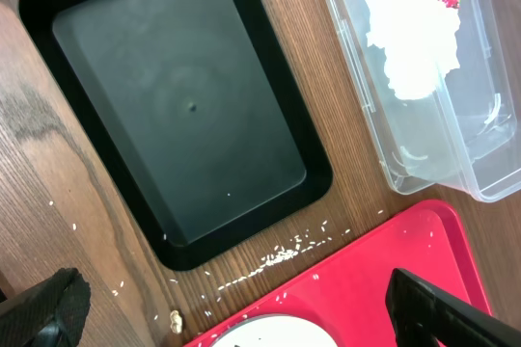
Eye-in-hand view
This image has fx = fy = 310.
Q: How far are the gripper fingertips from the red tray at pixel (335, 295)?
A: 32.2 centimeters
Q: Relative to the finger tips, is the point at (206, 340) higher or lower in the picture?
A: Lower
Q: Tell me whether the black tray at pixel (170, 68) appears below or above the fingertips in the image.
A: Above
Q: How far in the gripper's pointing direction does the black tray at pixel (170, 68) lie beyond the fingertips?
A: 24.6 centimeters
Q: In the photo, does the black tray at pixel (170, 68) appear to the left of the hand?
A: Yep
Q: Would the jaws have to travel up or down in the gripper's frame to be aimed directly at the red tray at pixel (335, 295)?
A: Down
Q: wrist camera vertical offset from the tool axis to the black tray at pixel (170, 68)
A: 3.1 centimeters up
